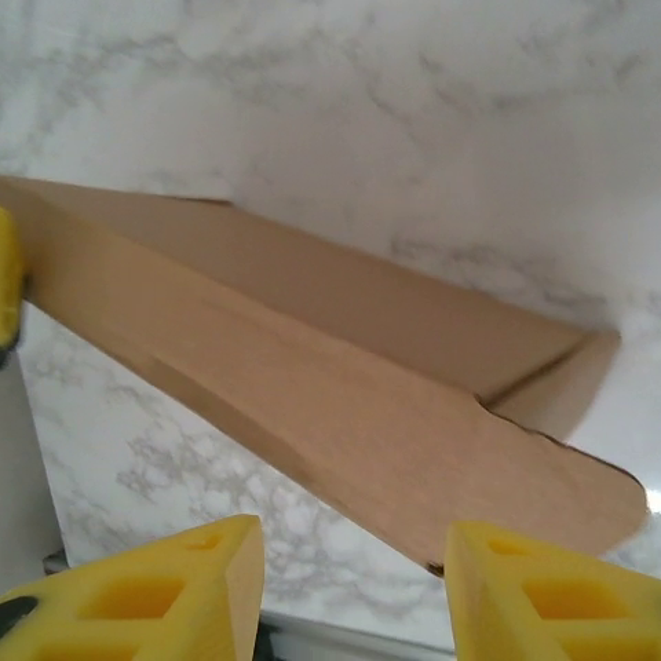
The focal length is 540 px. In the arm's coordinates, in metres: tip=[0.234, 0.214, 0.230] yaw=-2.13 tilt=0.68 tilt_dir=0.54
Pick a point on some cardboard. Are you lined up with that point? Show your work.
Cardboard: at (357, 371)
Going straight down, the gripper lands at: (485, 452)
Error right in the picture ≈ -0.038 m
Error up in the picture ≈ 0.017 m
Picture right, in the arm's axes = (cos(yaw), sin(yaw)) = (cos(-2.13), sin(-2.13)) = (-0.531, -0.848)
Picture up, in the arm's axes = (-sin(yaw), cos(yaw)) = (0.848, -0.531)
Move = error right × picture right + error up × picture up = -0.038 × (-0.531, -0.848) + 0.017 × (0.848, -0.531) = (0.035, 0.023) m
Target = tip + move = (0.234, 0.214) + (0.035, 0.023) = (0.269, 0.237) m
Length of the move = √(0.035² + 0.023²) = 0.042 m
Lined up (within 0.02 m)? 0.042 ≥ 0.02, so no
